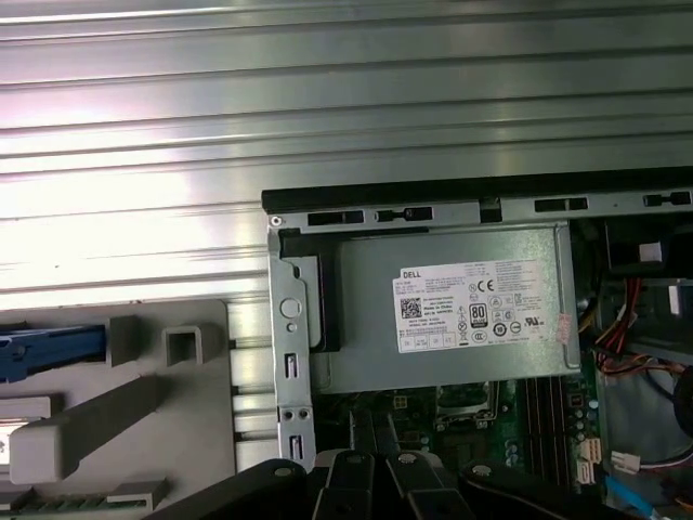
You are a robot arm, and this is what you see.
The range from the camera to the surface at (501, 231) is 21.9 centimeters.
Between the surface at (562, 271) and the surface at (661, 431), the more distant from the lens is the surface at (661, 431).
The picture puts the surface at (81, 246) at a depth of 37.1 centimeters.
The z-distance from the camera to the surface at (231, 194) is 37.7 centimeters.
In this image, the depth of the surface at (210, 205) is roughly 37.6 centimeters.
Relative to the camera, the surface at (588, 190) sits at a depth of 21.2 centimeters.
